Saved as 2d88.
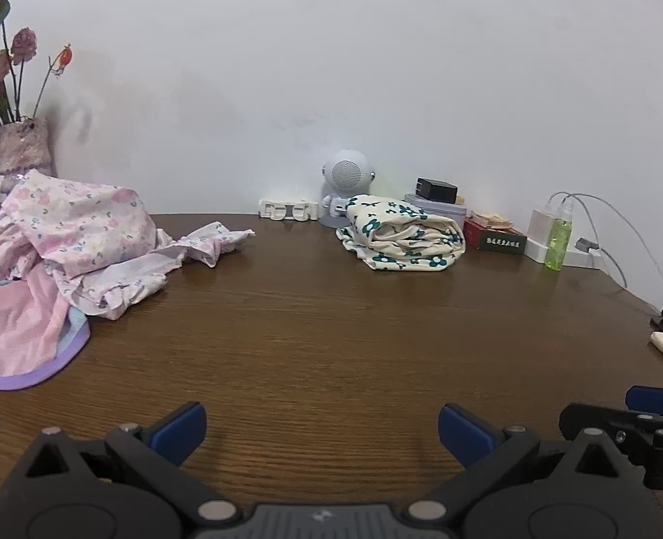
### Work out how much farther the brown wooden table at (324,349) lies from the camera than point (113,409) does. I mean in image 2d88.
8.5 centimeters

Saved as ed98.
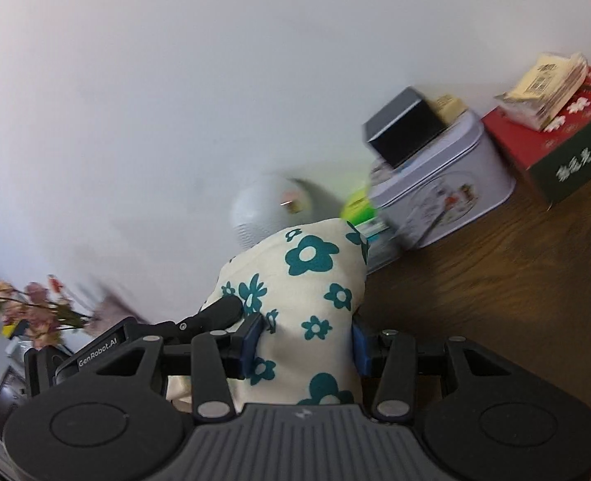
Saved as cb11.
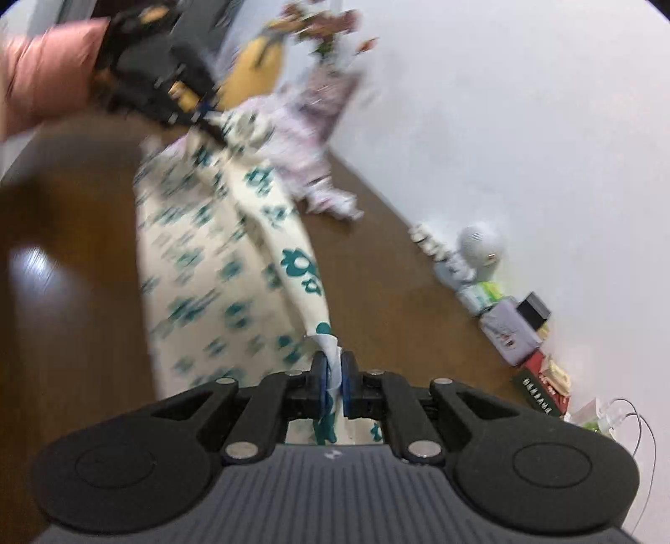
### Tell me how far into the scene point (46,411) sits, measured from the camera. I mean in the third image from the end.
16.3 centimeters

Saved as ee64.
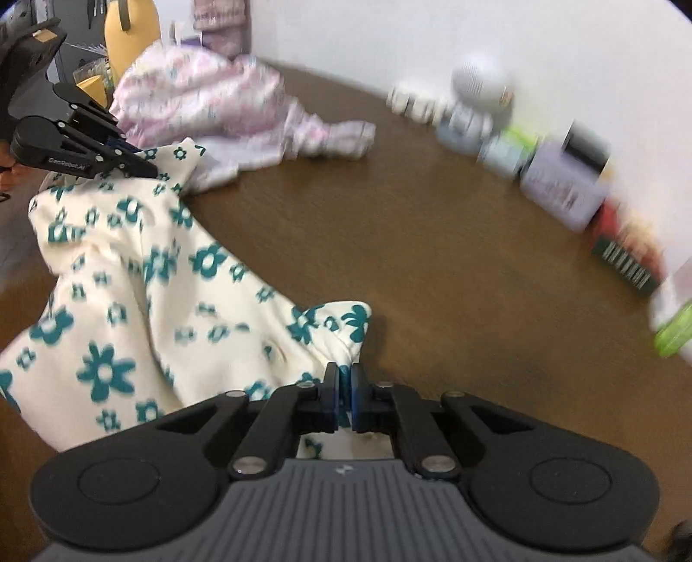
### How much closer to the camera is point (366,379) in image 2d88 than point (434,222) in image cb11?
40.5 centimeters

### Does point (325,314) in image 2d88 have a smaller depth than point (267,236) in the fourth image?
Nope

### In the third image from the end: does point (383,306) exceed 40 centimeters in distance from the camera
Nope

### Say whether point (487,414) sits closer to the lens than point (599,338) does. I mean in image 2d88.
Yep

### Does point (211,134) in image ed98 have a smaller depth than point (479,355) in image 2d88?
Nope

